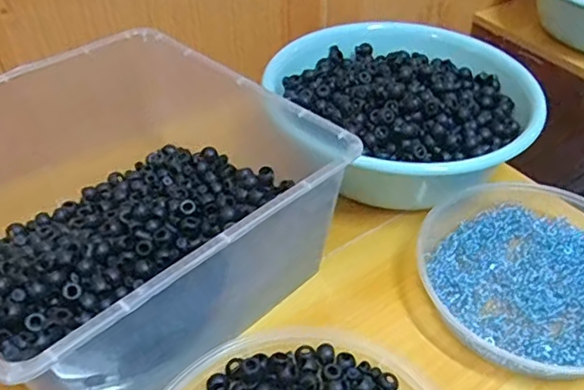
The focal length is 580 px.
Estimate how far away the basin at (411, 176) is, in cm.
65.8
